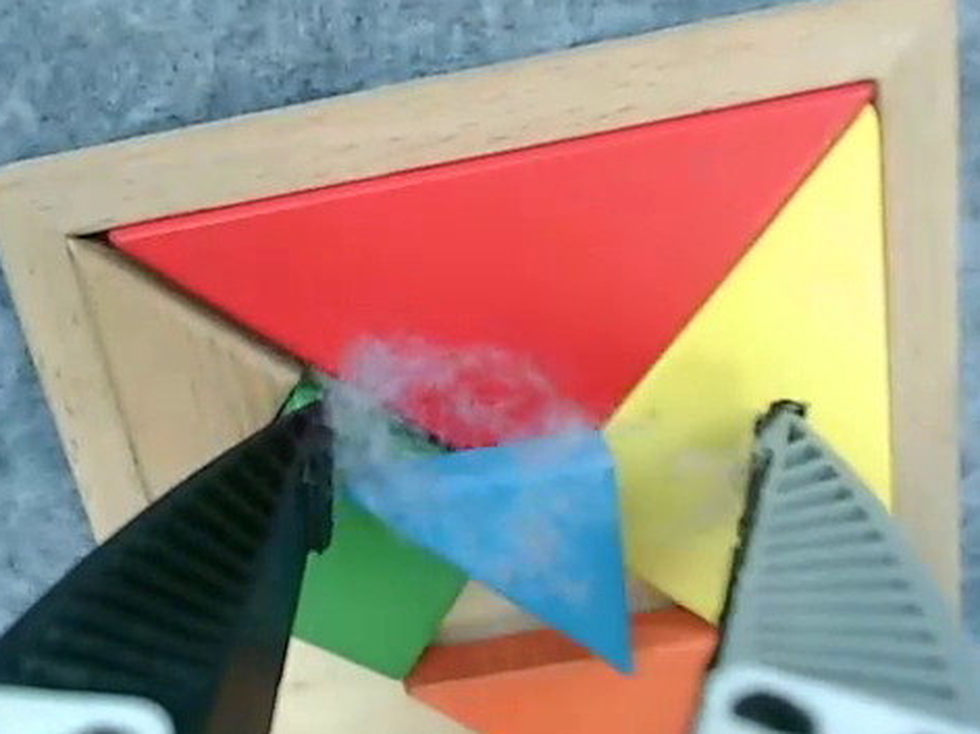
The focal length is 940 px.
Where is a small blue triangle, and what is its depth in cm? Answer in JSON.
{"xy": [521, 514], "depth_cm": 11.9}
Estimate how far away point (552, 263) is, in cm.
11.9
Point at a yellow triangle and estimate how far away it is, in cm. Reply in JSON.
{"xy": [793, 327], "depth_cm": 12.2}
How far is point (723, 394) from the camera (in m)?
0.124
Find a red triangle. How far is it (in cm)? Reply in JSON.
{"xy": [562, 254], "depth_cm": 11.8}
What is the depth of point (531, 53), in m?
0.120
